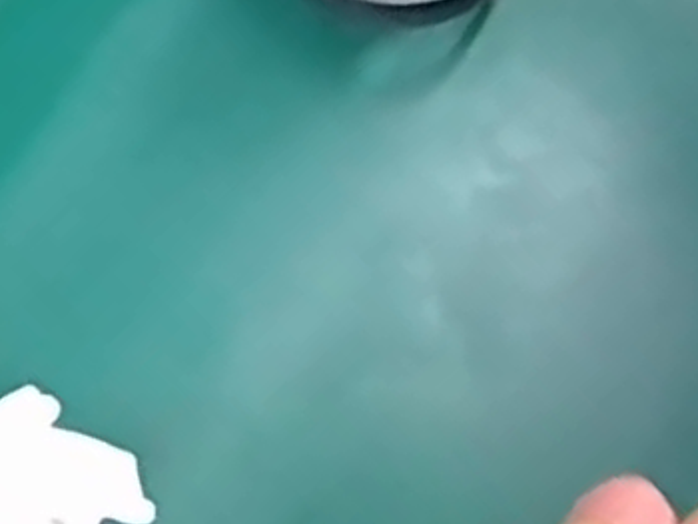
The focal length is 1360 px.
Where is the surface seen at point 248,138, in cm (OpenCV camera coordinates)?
(-3.7, -4.6, 50.4)

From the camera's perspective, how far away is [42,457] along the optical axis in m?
0.454

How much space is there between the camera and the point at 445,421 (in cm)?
47.9

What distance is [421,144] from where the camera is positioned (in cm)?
50.5

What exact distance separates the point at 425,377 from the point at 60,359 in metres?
0.130

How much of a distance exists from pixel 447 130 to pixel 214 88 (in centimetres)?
8.8

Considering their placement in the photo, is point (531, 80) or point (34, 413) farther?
point (531, 80)

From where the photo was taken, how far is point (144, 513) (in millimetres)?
449

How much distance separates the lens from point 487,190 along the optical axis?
0.493 meters

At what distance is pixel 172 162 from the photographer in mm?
501

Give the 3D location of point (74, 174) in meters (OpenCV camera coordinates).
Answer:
(-0.101, -0.032, 0.496)

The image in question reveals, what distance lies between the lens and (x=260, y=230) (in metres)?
0.499

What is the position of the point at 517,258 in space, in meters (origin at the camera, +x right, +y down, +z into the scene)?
(0.059, -0.001, 0.487)

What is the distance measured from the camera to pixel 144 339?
48.8 centimetres

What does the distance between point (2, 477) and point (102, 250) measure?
0.091m

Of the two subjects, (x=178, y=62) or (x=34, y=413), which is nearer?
(x=34, y=413)

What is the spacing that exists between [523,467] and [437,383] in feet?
0.135

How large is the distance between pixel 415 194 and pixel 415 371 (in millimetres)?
65

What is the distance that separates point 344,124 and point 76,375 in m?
0.135

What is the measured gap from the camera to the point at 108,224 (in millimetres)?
494
